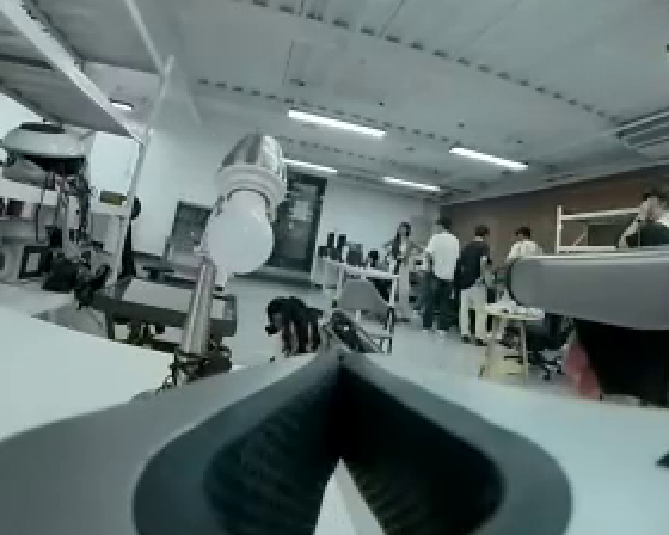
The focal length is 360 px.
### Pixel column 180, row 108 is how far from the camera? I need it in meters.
4.56 m

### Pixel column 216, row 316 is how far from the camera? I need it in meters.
1.59 m

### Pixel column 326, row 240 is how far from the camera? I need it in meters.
5.25 m

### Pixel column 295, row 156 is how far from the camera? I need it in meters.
4.77 m

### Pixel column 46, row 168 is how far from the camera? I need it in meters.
1.05 m

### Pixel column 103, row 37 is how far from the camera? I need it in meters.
1.35 m

